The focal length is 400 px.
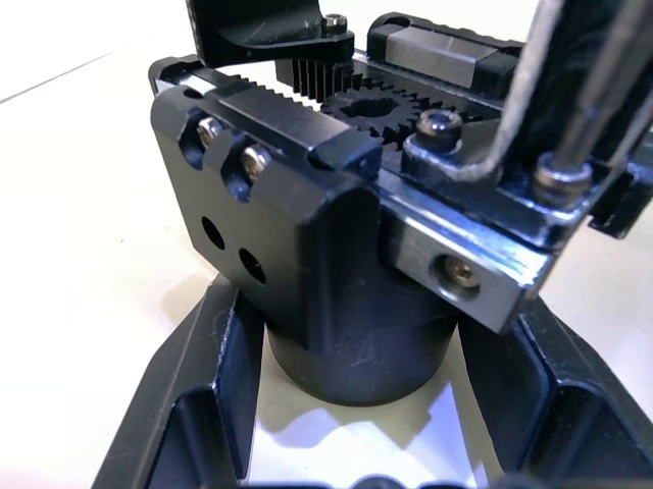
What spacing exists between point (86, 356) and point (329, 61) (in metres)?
0.088

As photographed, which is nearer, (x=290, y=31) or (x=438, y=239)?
(x=438, y=239)

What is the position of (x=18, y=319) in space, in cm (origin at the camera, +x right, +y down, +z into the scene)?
(-8.0, 2.0, 10.4)

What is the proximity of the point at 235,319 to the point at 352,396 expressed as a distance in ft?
0.111

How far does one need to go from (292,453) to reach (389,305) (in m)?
0.045

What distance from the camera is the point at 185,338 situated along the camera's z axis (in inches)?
2.60

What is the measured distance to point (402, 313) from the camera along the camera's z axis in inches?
2.58

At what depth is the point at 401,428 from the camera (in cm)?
8.8

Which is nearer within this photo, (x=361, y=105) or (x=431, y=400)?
(x=361, y=105)

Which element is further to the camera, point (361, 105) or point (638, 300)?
point (638, 300)

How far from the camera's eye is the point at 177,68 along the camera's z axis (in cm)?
7.2

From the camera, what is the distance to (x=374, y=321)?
0.064 meters

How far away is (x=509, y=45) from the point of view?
2.72 inches

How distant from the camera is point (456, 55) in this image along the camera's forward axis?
67mm

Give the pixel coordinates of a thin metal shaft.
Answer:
(585, 102)

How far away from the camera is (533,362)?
62mm

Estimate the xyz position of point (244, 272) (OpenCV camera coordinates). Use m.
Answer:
(-0.013, 0.005, 0.066)

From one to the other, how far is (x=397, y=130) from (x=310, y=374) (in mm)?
51
